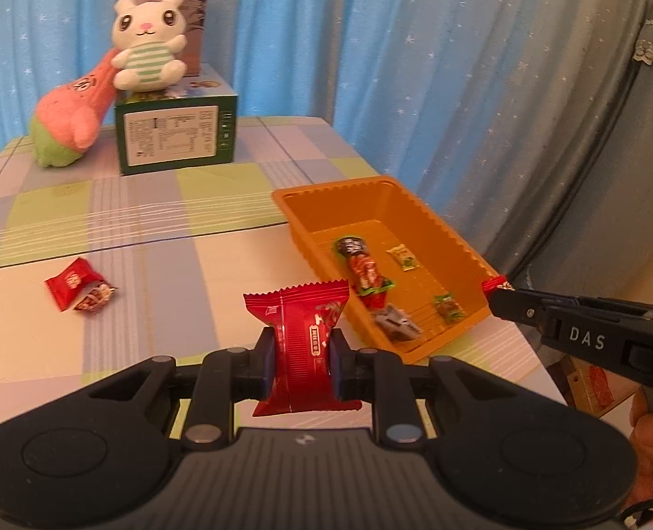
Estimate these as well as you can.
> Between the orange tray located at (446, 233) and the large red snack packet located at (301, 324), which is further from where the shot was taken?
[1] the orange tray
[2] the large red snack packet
[1] the orange tray
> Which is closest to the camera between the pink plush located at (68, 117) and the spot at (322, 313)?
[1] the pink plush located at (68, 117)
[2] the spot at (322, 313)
[2] the spot at (322, 313)
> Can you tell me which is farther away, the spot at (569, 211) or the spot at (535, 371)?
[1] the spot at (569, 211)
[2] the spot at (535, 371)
[1] the spot at (569, 211)
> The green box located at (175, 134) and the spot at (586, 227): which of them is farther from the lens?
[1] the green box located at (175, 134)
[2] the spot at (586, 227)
[2] the spot at (586, 227)
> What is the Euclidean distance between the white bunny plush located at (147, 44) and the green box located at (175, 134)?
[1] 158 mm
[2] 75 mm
[1] 158 mm
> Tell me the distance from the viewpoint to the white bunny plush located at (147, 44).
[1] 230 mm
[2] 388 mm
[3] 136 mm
[2] 388 mm
